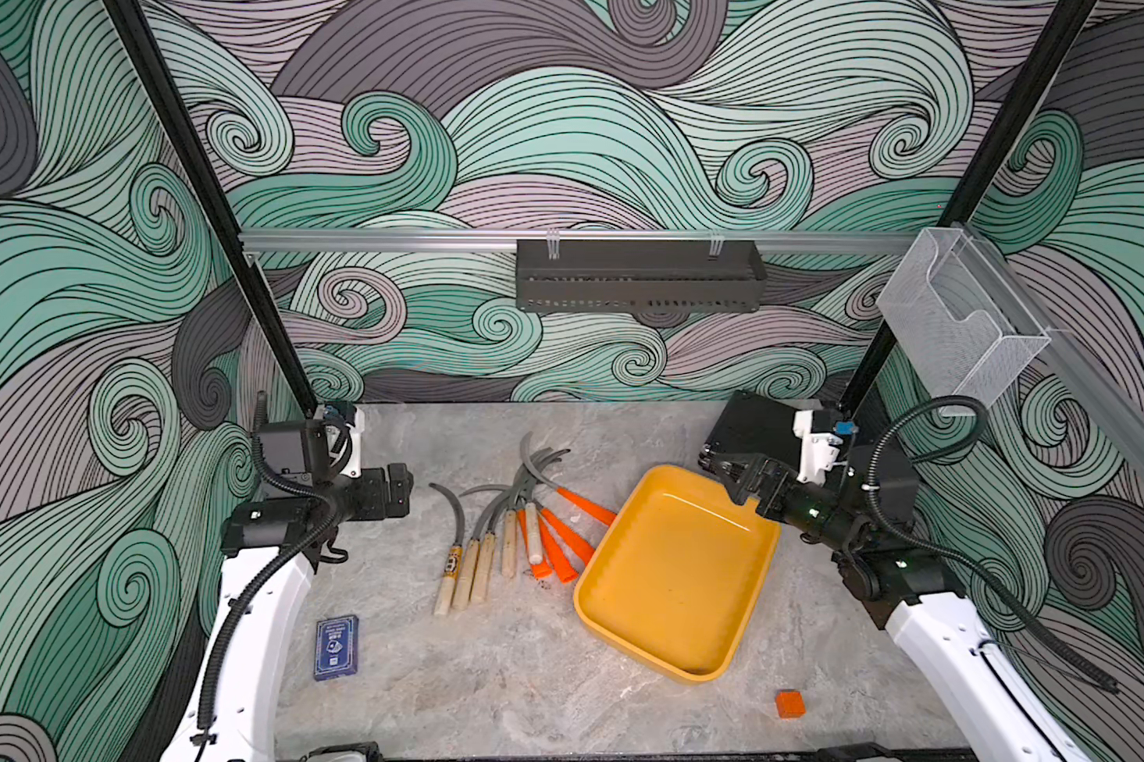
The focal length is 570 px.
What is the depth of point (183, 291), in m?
0.87
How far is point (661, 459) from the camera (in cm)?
114.5
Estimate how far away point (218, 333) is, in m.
0.95
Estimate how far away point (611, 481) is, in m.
1.11
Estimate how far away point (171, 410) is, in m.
0.84
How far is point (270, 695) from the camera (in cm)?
44.1
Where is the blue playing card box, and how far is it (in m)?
(337, 637), 0.884 m
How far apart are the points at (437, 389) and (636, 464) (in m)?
0.46
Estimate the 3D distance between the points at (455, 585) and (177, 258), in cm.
65.9
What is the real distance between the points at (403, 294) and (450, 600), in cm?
57.3
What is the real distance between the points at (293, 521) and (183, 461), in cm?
48.8
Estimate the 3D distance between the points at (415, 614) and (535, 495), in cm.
30.2
